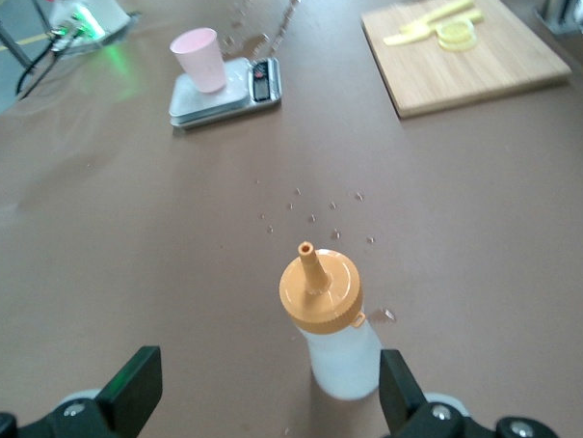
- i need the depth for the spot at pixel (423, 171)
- 48.3 centimetres
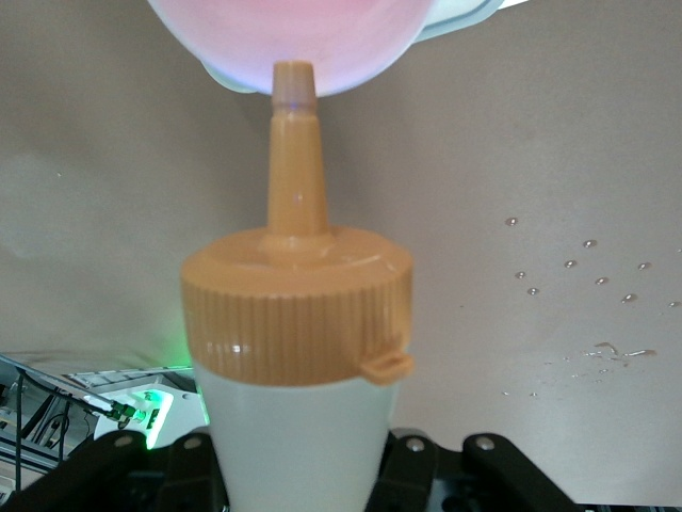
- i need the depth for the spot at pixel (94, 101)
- 25.9 centimetres
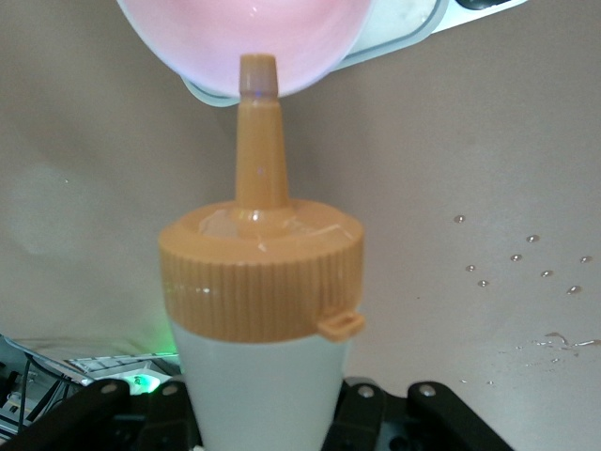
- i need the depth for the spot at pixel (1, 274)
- 43.2 centimetres
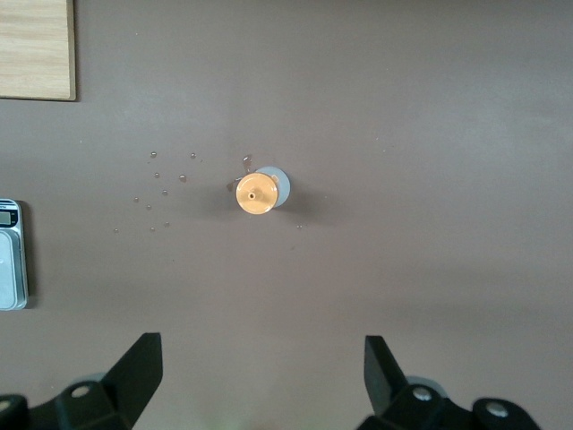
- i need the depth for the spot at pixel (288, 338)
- 63.6 centimetres
